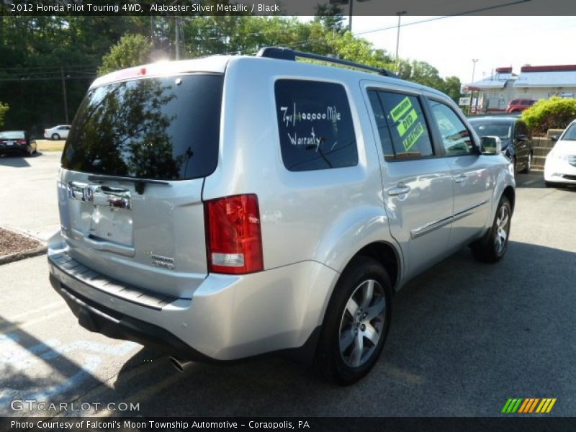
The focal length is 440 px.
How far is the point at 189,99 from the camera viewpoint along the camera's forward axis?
7.28 ft

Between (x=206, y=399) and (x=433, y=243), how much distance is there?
213 cm

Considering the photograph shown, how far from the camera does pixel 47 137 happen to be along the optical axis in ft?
130

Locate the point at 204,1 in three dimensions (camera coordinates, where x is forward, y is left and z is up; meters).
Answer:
(43.41, 8.35, 21.33)

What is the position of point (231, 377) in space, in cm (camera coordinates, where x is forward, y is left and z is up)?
(291, 38, -108)

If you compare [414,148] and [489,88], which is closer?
[414,148]

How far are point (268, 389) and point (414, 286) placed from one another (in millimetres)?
2262

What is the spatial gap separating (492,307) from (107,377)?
3267 millimetres

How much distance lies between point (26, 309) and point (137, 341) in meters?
2.29

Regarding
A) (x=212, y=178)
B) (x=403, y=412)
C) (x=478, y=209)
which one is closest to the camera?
(x=212, y=178)

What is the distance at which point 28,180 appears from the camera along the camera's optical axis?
40.8 feet

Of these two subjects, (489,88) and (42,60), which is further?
(489,88)

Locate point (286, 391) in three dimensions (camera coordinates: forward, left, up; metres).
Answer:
(2.77, 0.01, -1.11)

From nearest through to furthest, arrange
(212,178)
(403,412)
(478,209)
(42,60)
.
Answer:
1. (212,178)
2. (403,412)
3. (478,209)
4. (42,60)

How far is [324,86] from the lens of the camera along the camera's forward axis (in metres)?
2.61

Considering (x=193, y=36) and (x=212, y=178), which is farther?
(x=193, y=36)

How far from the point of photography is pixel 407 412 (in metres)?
2.55

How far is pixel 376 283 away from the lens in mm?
2895

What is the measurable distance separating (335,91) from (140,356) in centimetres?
231

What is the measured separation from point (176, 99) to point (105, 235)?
0.90 meters

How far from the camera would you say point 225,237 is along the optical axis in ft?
6.77

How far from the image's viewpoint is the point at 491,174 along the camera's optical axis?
4.53 meters

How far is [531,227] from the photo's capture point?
6852 mm
